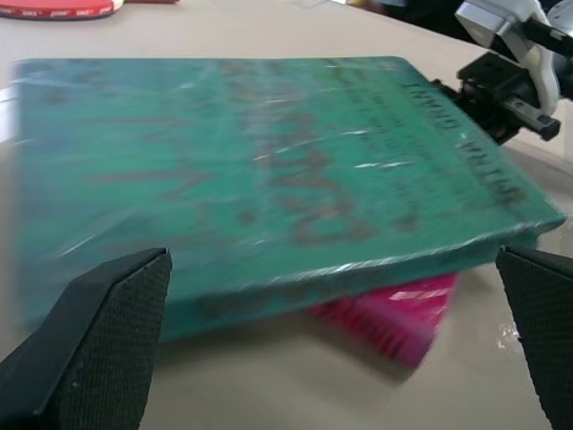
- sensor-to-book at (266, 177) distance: 21.6cm
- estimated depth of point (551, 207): 23.4cm
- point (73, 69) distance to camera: 26.8cm
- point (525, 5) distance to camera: 28.7cm
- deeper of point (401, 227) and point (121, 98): Point (121, 98)
